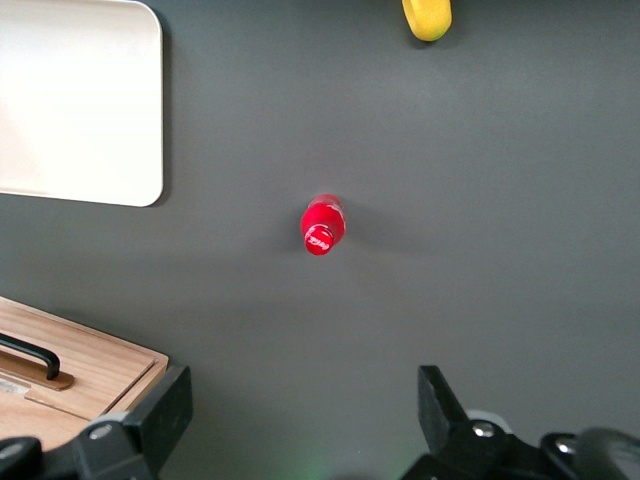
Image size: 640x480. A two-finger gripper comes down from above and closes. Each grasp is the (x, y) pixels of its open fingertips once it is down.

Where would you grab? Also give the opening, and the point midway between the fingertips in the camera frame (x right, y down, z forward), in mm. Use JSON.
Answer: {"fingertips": [[294, 221], [345, 233]], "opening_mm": 53, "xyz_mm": [-5, -13, 399]}

